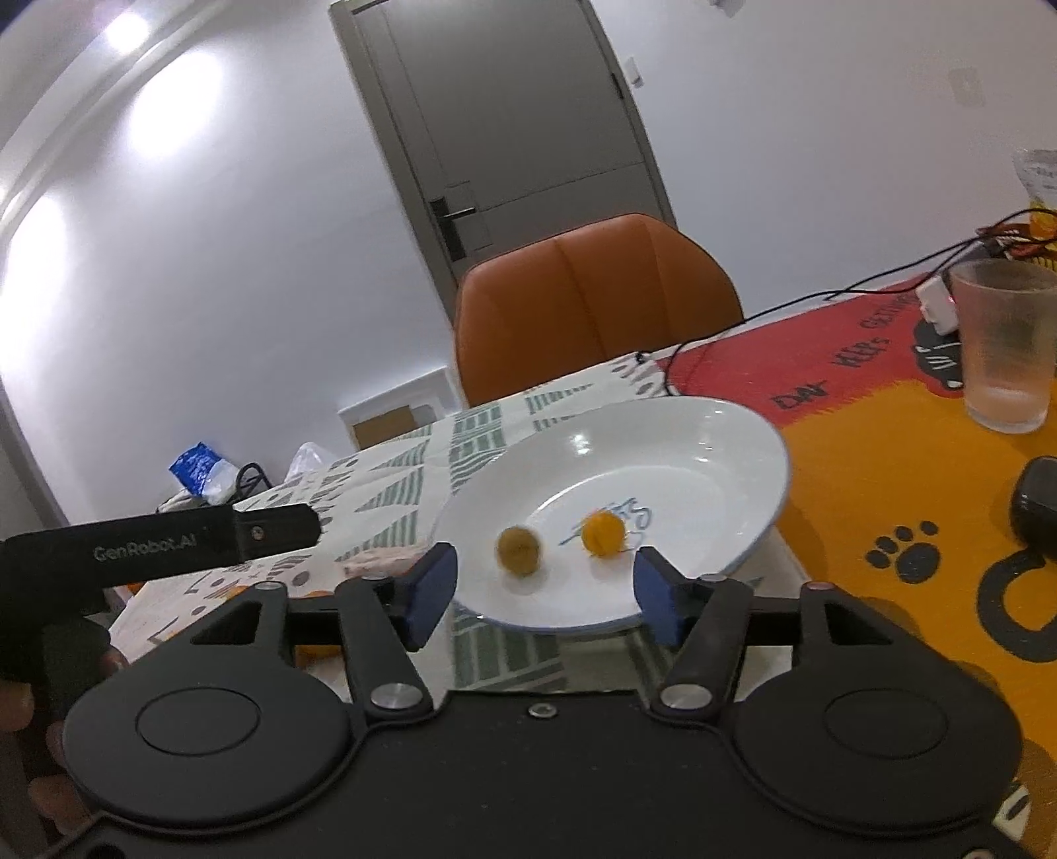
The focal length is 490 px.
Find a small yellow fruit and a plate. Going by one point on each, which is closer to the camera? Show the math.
Small yellow fruit: pixel (603, 529), depth: about 26.2 cm
Plate: pixel (695, 472), depth: about 29.9 cm
Depths: 26.2 < 29.9
Closer: small yellow fruit
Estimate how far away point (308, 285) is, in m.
1.634
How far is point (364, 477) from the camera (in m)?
0.510
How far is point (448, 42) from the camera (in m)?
1.332
